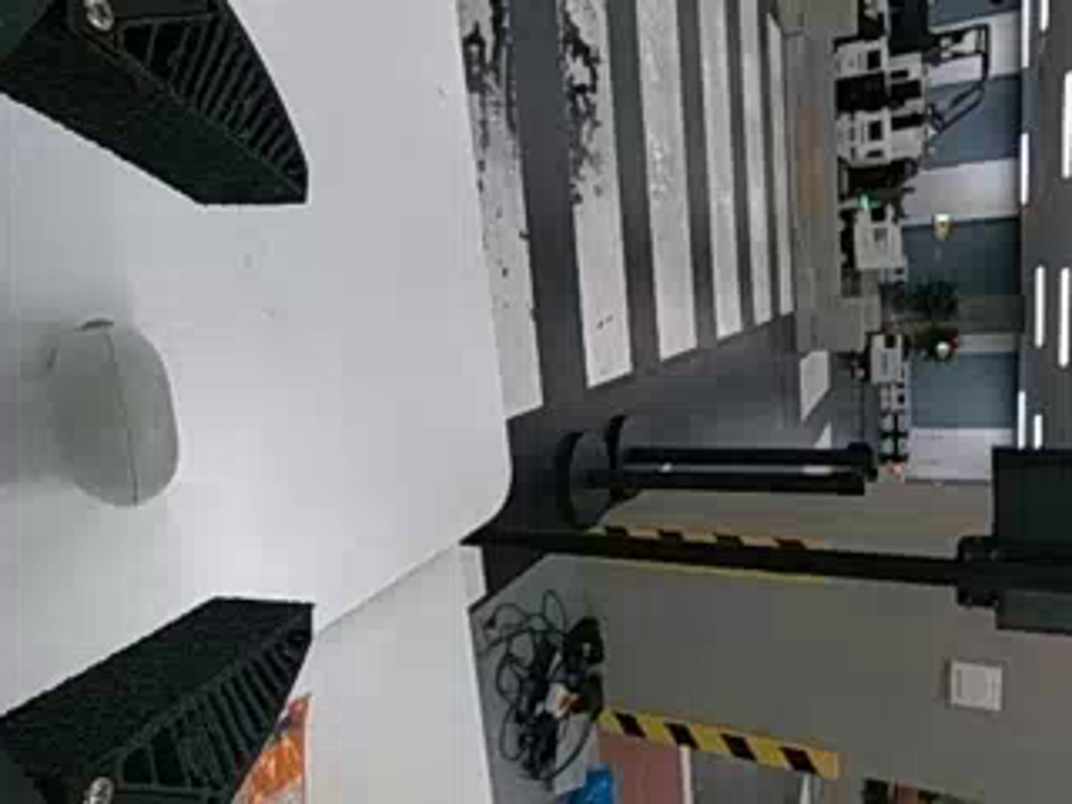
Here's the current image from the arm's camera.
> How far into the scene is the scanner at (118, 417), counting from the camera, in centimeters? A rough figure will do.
24 cm, roughly.
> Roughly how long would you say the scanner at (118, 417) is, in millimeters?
About 66 mm.
